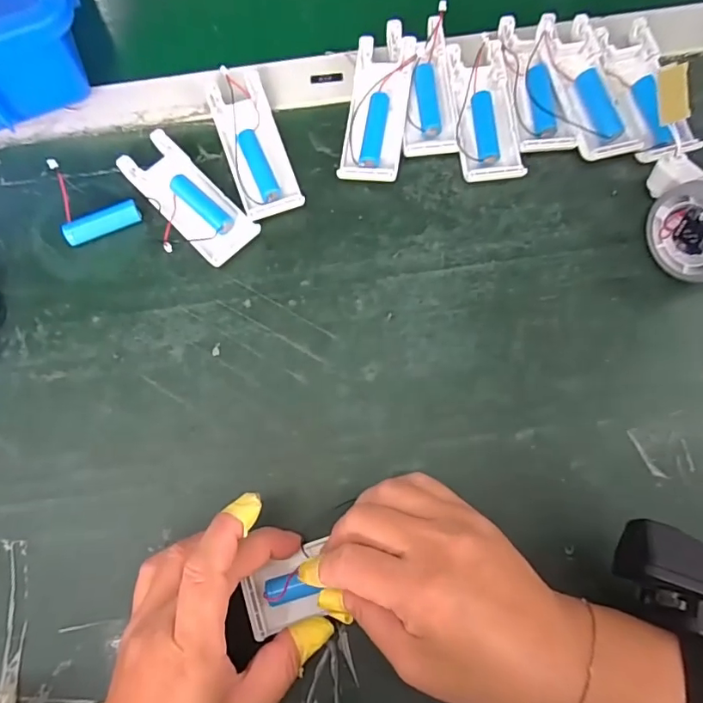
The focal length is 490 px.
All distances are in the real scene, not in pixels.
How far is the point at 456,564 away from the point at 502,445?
0.344 ft

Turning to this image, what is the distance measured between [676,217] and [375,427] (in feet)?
0.733

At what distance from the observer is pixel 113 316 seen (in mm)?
311

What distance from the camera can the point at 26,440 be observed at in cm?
28.8

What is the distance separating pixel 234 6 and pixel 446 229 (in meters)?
0.247

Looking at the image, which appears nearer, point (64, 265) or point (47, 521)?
point (47, 521)

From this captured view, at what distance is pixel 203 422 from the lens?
0.297 m

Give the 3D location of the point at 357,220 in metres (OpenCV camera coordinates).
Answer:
(0.003, -0.088, 0.339)

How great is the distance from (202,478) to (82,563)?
81mm

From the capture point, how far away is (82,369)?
0.301 meters

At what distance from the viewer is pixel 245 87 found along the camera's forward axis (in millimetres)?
346

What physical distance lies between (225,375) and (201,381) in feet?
0.051

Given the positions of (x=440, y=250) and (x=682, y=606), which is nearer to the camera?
(x=682, y=606)

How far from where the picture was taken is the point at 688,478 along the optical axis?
0.297 m

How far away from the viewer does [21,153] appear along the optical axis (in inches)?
13.38

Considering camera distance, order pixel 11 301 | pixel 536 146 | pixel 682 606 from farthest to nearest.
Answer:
pixel 536 146 → pixel 11 301 → pixel 682 606

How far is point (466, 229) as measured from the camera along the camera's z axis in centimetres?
34.0

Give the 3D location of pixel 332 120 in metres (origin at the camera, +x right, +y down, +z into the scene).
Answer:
(-0.015, -0.164, 0.362)

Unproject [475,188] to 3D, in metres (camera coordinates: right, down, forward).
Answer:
(0.084, -0.111, 0.349)

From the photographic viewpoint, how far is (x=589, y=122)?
35.4 centimetres

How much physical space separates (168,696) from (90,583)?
0.330 ft

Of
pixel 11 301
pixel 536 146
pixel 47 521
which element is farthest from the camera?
pixel 536 146

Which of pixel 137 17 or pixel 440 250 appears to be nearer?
pixel 440 250
